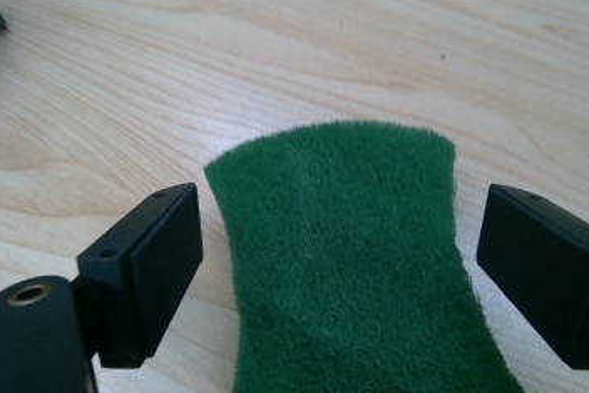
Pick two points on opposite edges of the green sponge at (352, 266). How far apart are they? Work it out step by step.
Real size ≈ 5.8 cm
Edge pixels: (234, 282), (458, 252)
Size in the image = sqrt((458 - 234)^2 + (282 - 252)^2) = 226 px
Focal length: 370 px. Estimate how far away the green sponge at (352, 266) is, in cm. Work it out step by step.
Depth = focal length * real size / size in the image = 370 * 5.8 / 226 = 9.5 cm
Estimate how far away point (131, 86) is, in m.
0.162
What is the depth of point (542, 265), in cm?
7.5
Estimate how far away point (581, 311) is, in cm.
6.5
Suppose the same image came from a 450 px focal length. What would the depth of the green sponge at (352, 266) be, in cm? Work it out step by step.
Depth = focal length * real size / size in the image = 450 * 5.8 / 226 = 11.5 cm
